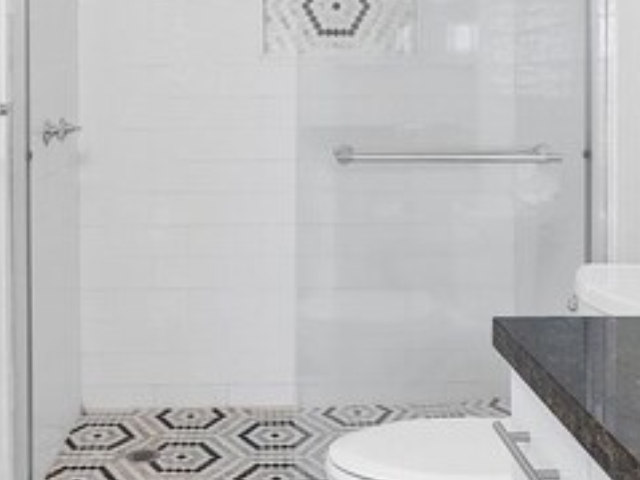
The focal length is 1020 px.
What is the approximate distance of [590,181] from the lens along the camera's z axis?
2.52 m

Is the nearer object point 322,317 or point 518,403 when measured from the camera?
point 518,403

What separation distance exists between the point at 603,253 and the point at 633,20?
57 cm

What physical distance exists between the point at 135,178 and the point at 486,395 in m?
1.29

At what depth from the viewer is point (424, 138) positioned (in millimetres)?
2722

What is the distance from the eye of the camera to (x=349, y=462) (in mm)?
1905

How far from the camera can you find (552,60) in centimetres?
259

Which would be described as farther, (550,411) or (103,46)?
(103,46)

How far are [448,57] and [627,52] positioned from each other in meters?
0.50

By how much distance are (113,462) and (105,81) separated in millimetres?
1164

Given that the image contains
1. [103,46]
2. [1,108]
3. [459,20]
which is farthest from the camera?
[103,46]

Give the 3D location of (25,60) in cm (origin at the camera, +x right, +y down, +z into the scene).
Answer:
(-73, -44, 245)

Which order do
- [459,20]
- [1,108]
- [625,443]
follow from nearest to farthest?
[625,443] < [1,108] < [459,20]

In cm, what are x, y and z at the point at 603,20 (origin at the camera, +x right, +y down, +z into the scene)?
(69, -53, 245)

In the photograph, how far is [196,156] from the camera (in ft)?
10.8

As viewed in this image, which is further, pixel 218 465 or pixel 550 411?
pixel 218 465

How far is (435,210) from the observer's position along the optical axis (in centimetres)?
275

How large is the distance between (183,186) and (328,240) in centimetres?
68

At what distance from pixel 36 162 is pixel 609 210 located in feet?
4.71

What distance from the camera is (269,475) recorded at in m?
2.67

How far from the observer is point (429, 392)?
9.22 feet

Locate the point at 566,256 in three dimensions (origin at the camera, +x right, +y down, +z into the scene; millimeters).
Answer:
(619, 34, 2612)

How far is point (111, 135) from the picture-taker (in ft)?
10.5
